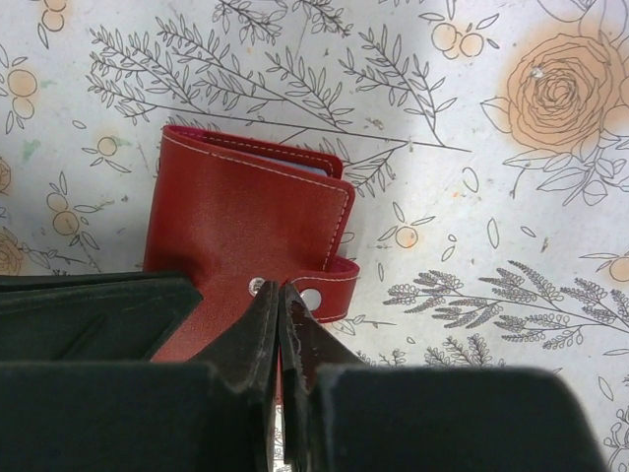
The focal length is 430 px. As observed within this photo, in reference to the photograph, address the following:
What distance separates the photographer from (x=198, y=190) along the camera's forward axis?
0.516 ft

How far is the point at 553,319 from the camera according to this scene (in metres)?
0.191

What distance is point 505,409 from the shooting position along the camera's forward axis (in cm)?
3.2

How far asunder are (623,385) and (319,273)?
0.150 meters

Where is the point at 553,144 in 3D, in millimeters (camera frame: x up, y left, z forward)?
(35, -92, 171)

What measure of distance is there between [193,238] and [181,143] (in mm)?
37

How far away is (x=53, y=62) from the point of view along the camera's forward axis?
16.6 cm

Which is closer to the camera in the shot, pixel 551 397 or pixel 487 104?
pixel 551 397

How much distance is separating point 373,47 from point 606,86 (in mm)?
87

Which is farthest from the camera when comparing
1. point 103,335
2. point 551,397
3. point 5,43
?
point 5,43

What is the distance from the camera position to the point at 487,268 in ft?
0.608

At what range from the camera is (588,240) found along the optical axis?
0.181 metres

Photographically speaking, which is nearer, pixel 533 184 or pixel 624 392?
pixel 533 184

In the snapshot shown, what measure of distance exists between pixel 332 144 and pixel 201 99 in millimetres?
56

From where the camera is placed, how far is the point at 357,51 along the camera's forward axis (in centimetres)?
16.3

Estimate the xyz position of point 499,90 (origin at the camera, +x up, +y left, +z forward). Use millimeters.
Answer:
(55, -69, 165)

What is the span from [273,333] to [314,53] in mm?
113

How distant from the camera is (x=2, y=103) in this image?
0.171 m

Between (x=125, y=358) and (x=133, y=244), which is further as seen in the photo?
(x=133, y=244)

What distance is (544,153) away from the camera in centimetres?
17.2

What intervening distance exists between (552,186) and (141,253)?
175 millimetres

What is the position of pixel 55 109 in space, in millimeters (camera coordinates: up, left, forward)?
(53, 109, 171)

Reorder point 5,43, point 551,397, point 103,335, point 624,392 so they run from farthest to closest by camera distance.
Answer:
point 624,392 → point 5,43 → point 103,335 → point 551,397
